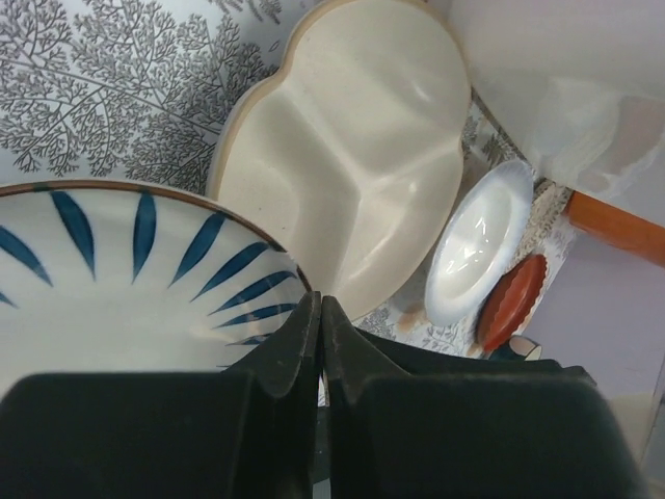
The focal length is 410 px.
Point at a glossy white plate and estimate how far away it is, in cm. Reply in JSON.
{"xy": [485, 228], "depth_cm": 45.0}
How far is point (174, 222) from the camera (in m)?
0.162
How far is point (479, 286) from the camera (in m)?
0.461
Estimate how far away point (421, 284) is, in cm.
43.9
